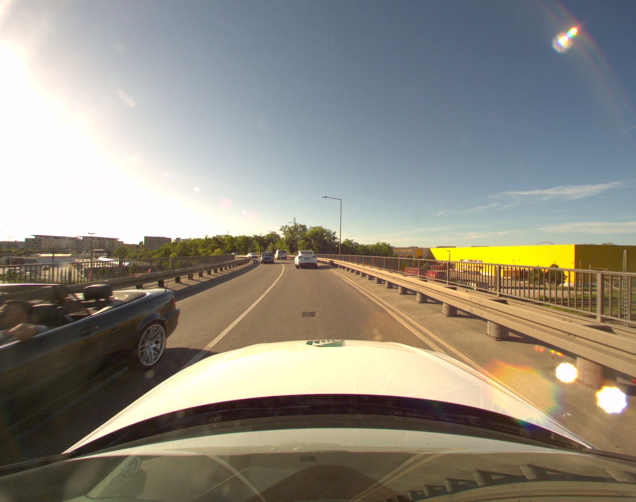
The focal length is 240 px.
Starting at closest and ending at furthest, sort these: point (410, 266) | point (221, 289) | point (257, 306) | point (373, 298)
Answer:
1. point (257, 306)
2. point (373, 298)
3. point (221, 289)
4. point (410, 266)

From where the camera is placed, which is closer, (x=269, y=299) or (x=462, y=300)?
(x=462, y=300)

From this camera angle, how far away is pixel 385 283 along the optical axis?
363 inches

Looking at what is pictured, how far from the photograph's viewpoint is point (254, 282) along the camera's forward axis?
11878mm

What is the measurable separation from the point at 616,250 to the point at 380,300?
11530 centimetres

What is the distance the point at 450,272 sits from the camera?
9.69m

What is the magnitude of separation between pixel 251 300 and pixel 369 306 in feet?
12.0

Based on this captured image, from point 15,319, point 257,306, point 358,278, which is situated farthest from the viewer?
point 358,278

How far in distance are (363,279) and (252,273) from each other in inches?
336

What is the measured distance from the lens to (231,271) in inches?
710

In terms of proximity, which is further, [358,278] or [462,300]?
[358,278]

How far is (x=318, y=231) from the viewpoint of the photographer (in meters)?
62.3

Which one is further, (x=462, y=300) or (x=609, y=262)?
(x=609, y=262)

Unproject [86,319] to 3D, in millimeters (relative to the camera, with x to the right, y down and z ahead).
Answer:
(-2247, 658, 2266)

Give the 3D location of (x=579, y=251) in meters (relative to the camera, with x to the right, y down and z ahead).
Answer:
(81.59, 0.64, 75.61)

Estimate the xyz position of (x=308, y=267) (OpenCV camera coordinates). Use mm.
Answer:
(-1324, 1647, 22349)

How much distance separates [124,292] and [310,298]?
198 inches

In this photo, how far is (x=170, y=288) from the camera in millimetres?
4014

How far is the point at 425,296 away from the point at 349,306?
2.06 m

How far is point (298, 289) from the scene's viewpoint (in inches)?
376

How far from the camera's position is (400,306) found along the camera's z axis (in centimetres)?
605

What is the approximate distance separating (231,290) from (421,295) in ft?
23.3

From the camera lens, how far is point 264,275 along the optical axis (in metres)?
15.7
